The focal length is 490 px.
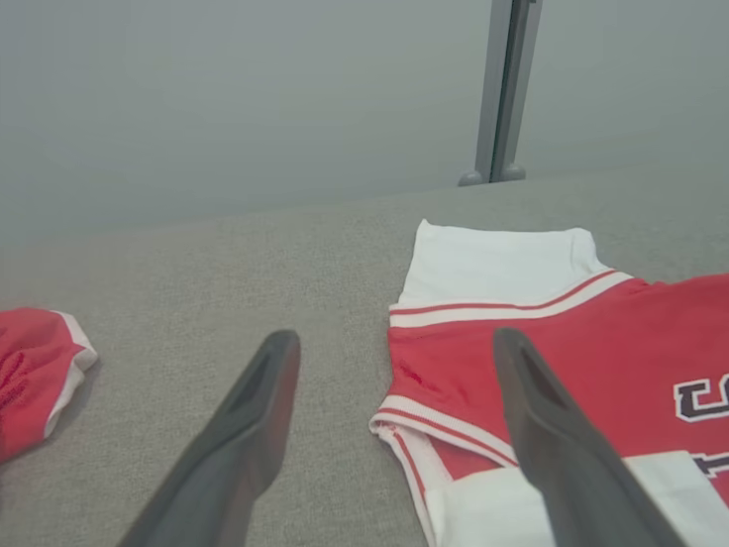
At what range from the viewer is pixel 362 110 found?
2.179ft

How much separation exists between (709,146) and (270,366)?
37.74 inches

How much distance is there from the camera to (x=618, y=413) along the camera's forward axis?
0.220 m

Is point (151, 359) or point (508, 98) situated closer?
point (151, 359)

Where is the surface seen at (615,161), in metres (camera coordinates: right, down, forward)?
(0.415, -0.186, 0.784)

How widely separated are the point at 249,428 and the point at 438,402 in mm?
166

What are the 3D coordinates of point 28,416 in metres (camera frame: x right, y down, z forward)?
(-0.157, 0.067, 0.233)

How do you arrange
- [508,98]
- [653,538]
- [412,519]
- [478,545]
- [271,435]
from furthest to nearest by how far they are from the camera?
[508,98] > [412,519] > [478,545] > [271,435] > [653,538]

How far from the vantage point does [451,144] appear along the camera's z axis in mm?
716

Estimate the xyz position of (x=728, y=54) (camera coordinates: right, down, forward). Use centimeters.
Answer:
(55.0, -33.5, 70.2)

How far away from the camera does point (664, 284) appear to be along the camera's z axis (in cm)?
27.4

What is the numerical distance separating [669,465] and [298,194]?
60.0 cm

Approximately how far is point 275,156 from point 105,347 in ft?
1.428

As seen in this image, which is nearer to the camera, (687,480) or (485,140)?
(687,480)

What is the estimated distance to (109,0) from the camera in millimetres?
545

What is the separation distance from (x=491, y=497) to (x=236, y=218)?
12.48 inches

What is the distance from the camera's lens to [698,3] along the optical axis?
654mm

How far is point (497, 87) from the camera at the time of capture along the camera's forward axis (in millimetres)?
684

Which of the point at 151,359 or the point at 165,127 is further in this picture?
the point at 165,127

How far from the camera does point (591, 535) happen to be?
0.195 feet

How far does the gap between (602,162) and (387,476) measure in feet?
2.420

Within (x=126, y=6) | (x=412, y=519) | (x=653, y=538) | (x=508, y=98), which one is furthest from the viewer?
(x=508, y=98)

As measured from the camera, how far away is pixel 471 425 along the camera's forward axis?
0.218 m
